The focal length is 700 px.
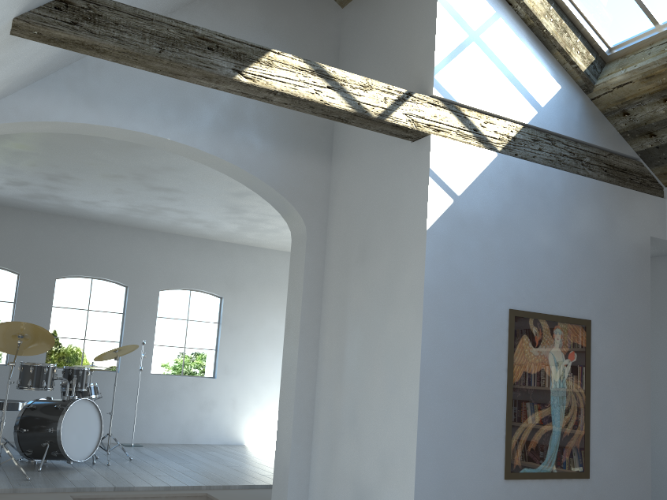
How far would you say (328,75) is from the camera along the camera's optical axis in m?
4.00

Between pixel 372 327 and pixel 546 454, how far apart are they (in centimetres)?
137

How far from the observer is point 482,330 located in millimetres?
4298

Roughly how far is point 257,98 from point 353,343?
1.77m

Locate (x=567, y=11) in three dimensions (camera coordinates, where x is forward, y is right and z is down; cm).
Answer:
(484, 160, -164)

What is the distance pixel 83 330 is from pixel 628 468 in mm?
7088

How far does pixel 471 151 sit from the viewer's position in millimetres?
4432

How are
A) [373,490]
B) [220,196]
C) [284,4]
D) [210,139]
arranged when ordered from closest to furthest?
[373,490]
[210,139]
[284,4]
[220,196]

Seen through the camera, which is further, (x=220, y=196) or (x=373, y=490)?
(x=220, y=196)

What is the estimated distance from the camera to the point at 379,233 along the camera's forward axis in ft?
15.3

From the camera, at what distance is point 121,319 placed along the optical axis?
9630 millimetres

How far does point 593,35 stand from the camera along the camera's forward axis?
16.1 ft

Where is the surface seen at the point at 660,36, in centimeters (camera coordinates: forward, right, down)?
(462, 214, -140)

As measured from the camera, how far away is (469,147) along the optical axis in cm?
443

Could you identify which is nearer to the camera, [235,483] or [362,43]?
[362,43]

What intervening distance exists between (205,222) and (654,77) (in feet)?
19.3

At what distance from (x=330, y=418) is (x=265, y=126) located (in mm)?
2162

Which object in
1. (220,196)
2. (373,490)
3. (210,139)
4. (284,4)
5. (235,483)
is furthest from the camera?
(220,196)

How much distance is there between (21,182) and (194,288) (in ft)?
10.1

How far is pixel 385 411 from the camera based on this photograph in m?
4.29

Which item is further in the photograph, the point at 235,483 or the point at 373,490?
the point at 235,483

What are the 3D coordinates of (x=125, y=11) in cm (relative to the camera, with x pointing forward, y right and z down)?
(346, -102, -117)

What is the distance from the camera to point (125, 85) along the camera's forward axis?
15.4 ft
